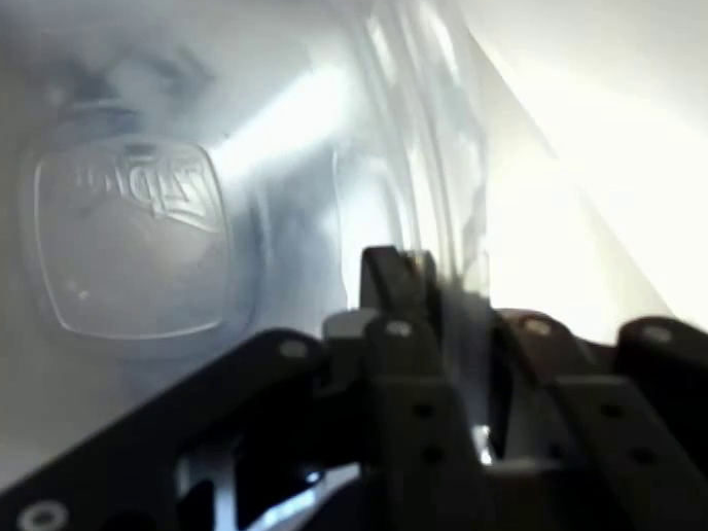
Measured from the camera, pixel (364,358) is 12.7 cm away.
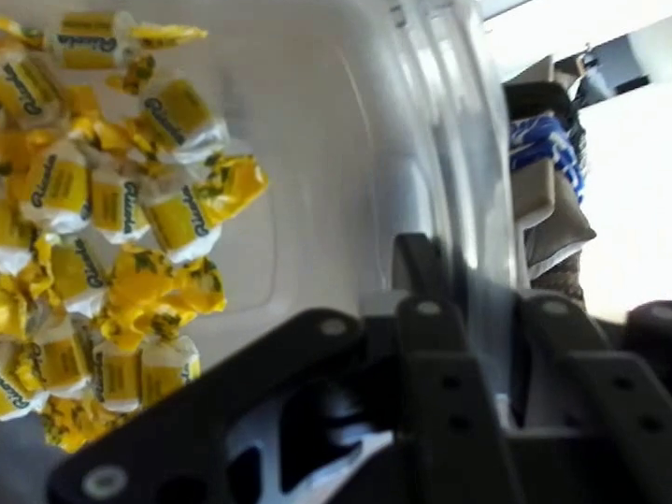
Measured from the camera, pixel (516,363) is 13.3 cm away.
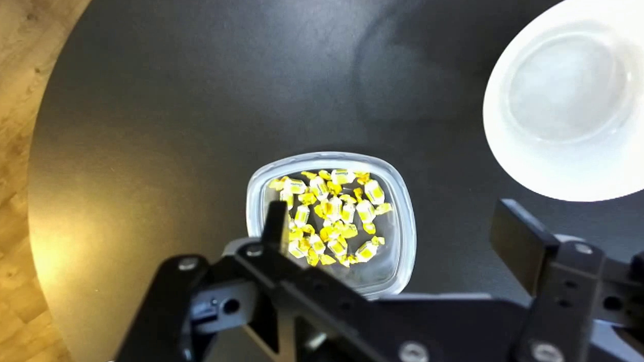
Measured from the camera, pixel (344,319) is 8.1 cm away.
